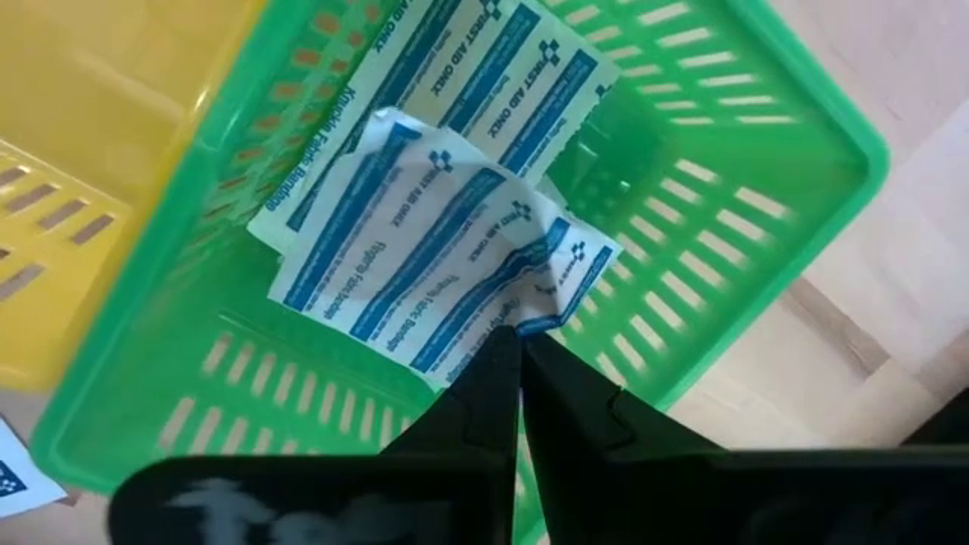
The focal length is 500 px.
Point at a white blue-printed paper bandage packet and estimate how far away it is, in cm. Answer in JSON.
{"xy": [439, 255], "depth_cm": 11.3}
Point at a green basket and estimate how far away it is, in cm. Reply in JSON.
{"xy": [721, 165], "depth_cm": 13.3}
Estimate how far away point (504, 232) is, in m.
0.11
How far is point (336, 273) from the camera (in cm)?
11.4
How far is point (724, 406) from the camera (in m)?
0.20
